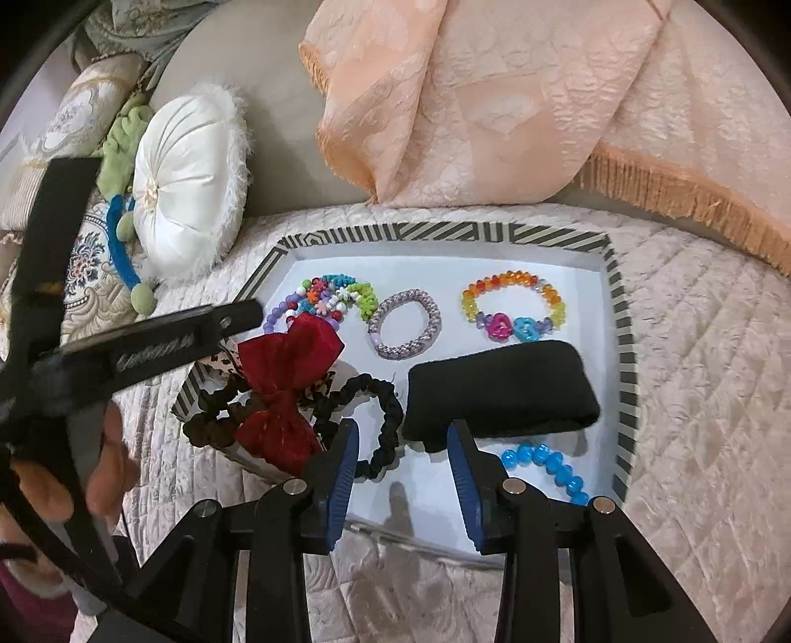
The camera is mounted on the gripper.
Where is the peach fringed throw located with respect to the camera? Answer as x, y, z in centimetres, with axes x right, y down, z forward.
(5.8, -25.6, 23.2)
Along the camera axes (x right, y down, z forward), how far is the black scrunchie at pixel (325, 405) from the camera in each direction? Give signed values in centimetres.
(-4.8, 3.6, 19.6)
Where would the red bow be in the camera's coordinate system (x right, y down, z forward)? Give x, y, z in centimetres.
(-7.7, 0.9, 19.3)
